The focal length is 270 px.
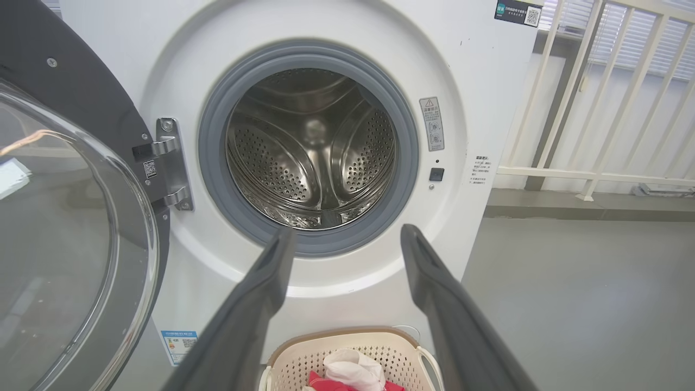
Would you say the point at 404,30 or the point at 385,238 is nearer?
the point at 404,30

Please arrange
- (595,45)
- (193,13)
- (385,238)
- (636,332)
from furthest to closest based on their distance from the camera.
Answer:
(595,45)
(636,332)
(385,238)
(193,13)

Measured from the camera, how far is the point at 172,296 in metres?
0.470

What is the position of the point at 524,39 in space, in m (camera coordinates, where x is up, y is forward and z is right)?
(0.212, 0.320, 0.223)

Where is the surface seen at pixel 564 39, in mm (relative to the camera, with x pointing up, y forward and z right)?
(768, 1143, 989)

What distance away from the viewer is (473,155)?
39.4 cm

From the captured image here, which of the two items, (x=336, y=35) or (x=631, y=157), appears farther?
(x=631, y=157)

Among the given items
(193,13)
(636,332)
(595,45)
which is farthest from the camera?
(595,45)

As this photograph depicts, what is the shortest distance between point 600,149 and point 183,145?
1884 millimetres

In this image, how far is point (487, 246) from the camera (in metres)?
1.194

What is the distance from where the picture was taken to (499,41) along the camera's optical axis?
31.9 cm

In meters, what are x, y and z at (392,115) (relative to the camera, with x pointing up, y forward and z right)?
(0.136, 0.387, 0.066)

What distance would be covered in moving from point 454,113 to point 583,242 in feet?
4.925

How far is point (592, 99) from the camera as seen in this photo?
1251 millimetres

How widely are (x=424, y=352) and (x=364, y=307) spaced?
146 mm

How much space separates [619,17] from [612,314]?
1.291 metres

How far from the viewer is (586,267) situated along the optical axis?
1.140 metres

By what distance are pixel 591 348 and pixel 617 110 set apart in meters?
1.227

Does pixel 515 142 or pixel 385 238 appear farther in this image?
pixel 515 142

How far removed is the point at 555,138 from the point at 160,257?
1.715 metres

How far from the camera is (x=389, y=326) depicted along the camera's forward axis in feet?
1.804

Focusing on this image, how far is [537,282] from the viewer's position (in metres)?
0.999

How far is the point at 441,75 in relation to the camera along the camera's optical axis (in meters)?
0.353
